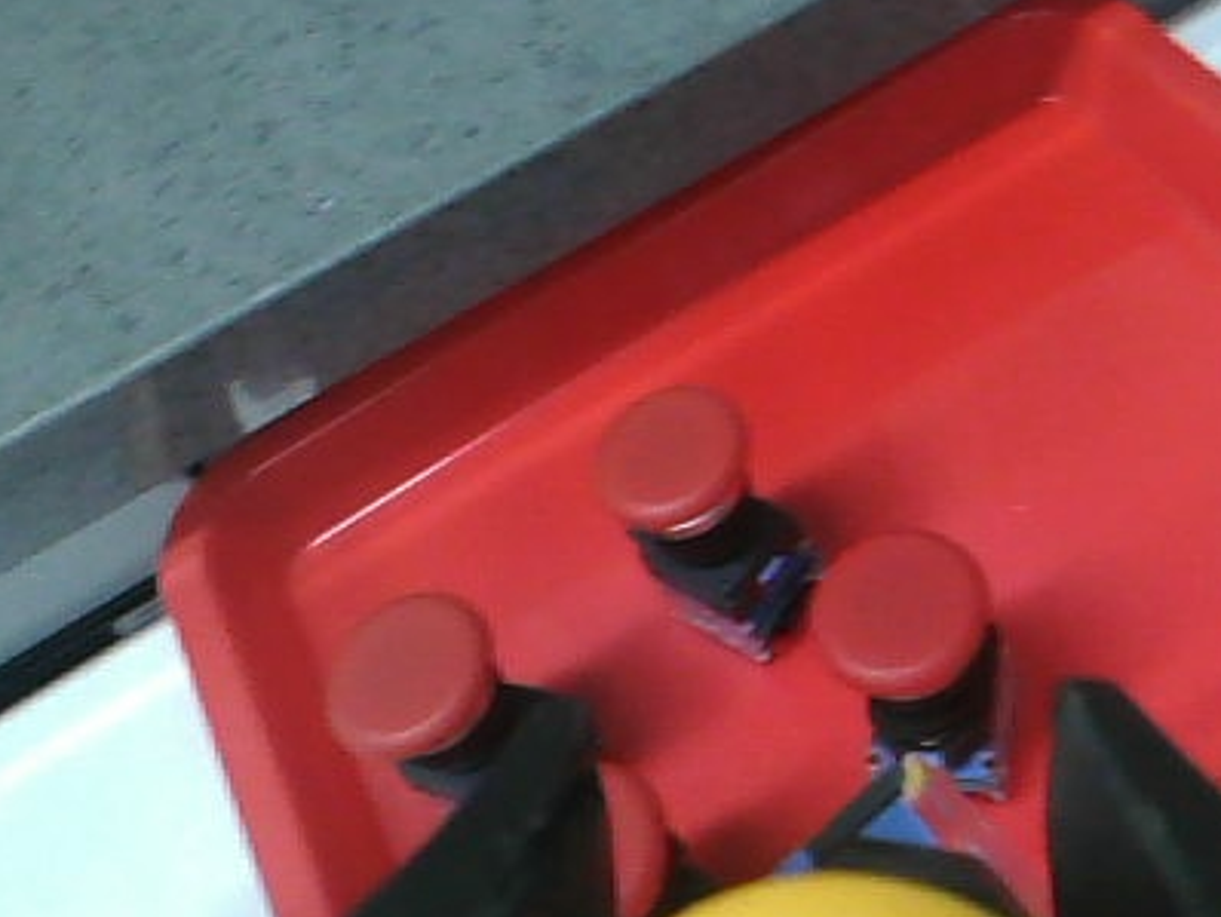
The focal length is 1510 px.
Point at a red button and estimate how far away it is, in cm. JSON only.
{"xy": [900, 617], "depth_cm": 31.3}
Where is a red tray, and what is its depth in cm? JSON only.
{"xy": [1044, 308], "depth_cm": 44.5}
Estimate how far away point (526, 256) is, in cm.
42.0
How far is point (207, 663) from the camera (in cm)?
40.6
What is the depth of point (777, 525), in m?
0.379
